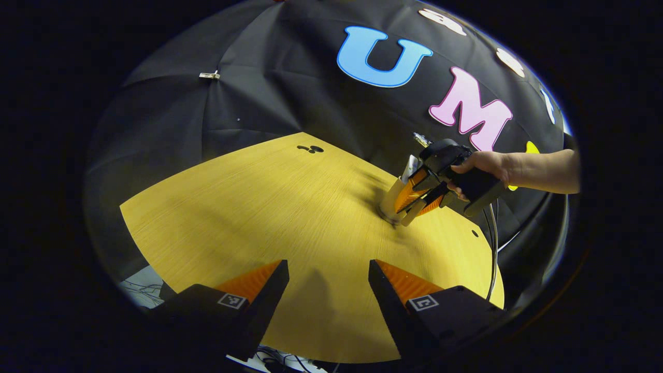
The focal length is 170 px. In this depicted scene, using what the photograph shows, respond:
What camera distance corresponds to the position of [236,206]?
8.82 inches

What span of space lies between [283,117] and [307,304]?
0.65 meters

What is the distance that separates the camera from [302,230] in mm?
240

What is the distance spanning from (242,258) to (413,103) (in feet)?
2.06

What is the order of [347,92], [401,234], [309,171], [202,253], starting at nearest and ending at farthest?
1. [202,253]
2. [401,234]
3. [309,171]
4. [347,92]

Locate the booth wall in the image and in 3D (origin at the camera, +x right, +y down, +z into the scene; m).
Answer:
(248,87), at (-0.306, -0.429, 0.442)

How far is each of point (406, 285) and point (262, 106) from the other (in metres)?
0.68

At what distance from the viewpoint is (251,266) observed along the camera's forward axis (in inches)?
6.28

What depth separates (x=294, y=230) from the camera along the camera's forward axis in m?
0.23

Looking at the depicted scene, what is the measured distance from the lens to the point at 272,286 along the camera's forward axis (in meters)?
0.09

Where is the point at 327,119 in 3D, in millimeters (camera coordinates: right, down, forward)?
(-17, -298, 566)

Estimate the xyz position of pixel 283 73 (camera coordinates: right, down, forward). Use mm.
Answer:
(-178, -481, 441)

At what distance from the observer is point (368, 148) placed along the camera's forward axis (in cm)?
59.5

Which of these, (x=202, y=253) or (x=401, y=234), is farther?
(x=401, y=234)

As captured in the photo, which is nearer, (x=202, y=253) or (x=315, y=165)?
(x=202, y=253)

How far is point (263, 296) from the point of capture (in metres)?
0.08

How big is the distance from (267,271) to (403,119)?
59.0 centimetres

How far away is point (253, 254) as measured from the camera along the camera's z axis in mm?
174
